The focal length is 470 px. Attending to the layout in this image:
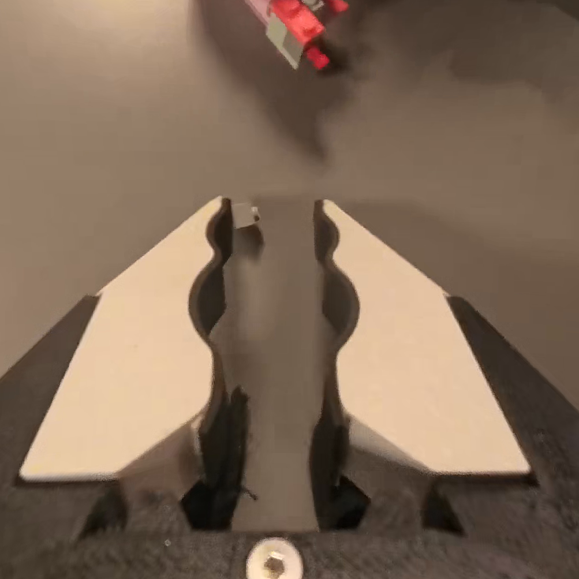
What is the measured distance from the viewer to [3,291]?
0.476ft

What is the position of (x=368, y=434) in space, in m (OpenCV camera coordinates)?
(0.012, 0.021, 0.071)

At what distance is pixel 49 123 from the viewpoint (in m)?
0.149

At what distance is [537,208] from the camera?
183mm

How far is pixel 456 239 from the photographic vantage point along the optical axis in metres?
0.175

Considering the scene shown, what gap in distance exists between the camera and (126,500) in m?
0.065

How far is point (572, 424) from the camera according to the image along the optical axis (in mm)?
73

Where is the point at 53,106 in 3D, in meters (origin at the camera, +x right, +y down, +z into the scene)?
(-0.080, -0.062, 0.150)

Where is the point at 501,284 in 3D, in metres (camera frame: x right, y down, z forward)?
(0.080, -0.003, 0.178)

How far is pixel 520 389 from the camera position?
7.8cm

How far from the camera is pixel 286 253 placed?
0.163 m

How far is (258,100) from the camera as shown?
16.4 centimetres
